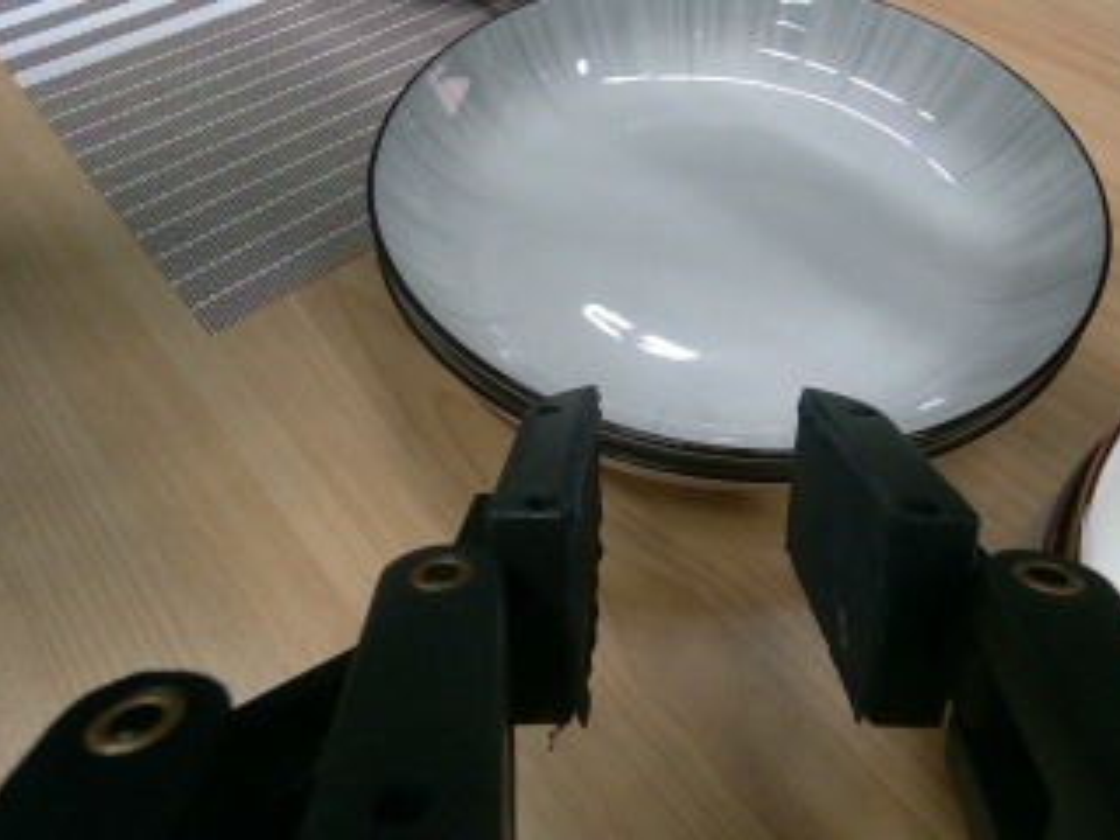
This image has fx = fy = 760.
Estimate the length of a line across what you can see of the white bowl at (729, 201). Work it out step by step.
Physical size ~ 16.6 cm
Edges: (379, 239), (1107, 239)
Size in pixels = 1107 - 379 = 728 px
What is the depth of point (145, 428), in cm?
18.7
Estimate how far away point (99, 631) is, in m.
0.158
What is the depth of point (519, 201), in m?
0.214
